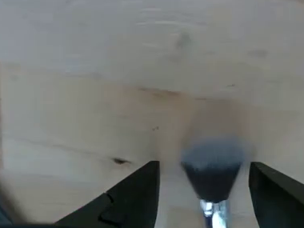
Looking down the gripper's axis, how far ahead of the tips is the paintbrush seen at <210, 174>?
Approx. 5 millimeters
